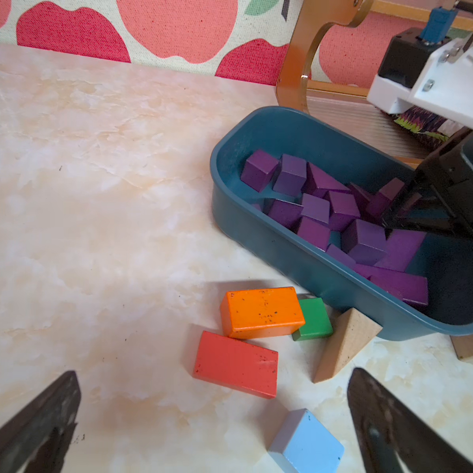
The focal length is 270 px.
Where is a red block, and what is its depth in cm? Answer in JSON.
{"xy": [237, 365], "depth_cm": 19.2}
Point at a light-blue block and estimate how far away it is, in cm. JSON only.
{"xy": [306, 450], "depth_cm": 15.9}
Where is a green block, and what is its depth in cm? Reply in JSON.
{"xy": [316, 329], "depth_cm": 21.5}
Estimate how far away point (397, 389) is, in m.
0.215
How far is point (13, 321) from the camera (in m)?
0.199
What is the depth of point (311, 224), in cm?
25.4
